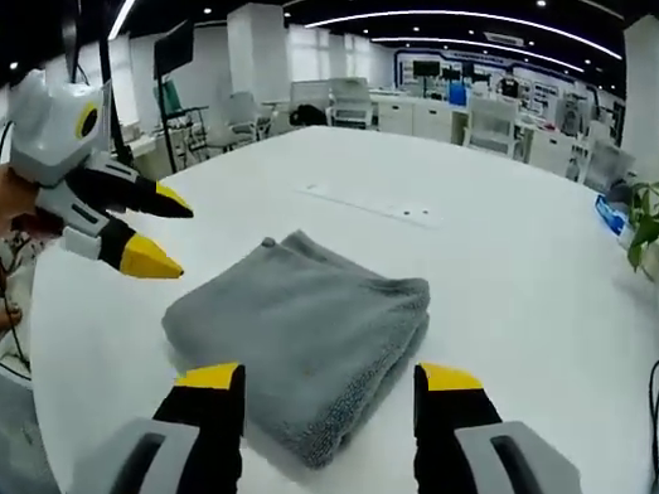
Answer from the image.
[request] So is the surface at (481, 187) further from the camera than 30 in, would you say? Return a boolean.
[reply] False
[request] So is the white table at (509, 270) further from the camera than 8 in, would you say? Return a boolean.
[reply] True
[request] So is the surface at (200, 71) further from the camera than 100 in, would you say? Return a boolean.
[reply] True
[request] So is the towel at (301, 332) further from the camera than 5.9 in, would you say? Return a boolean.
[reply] True
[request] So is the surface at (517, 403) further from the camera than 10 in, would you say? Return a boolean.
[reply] False
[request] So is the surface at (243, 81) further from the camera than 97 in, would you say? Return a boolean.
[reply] True
